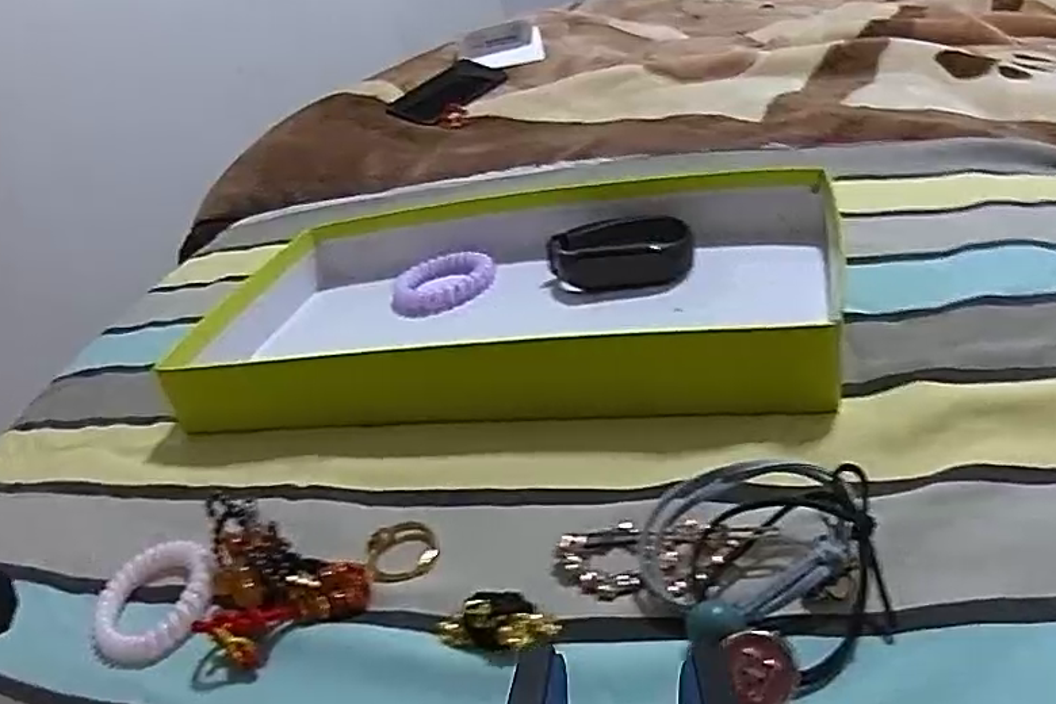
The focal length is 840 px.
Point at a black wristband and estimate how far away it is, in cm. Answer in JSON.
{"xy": [622, 251], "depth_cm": 34.6}
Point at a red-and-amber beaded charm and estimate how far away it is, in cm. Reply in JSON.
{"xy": [276, 592], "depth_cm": 22.7}
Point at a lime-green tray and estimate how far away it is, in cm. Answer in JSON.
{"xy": [513, 387], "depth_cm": 28.2}
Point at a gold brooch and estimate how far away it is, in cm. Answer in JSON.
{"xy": [496, 622], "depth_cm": 20.8}
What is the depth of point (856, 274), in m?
0.339
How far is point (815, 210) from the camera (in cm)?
36.4
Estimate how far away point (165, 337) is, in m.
0.430
